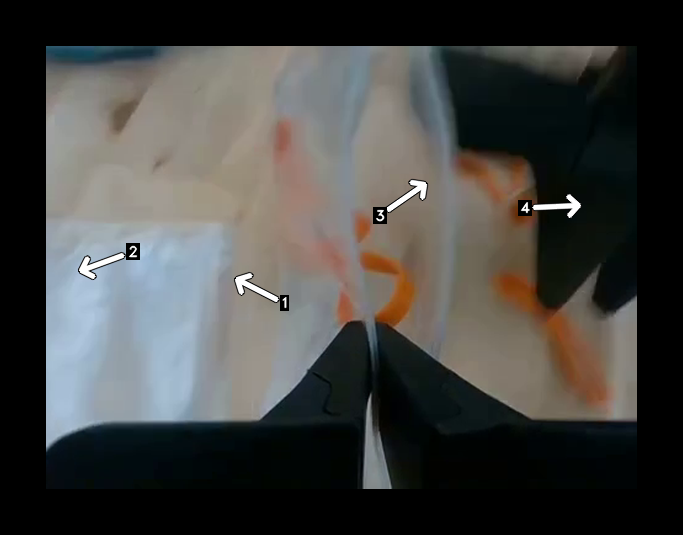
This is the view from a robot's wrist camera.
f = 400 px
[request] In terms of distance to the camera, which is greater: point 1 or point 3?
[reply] Point 3.
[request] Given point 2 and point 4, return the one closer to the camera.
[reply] Point 4.
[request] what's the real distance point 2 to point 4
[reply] Around 22.8 cm.
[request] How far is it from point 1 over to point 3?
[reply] Around 12.6 cm.
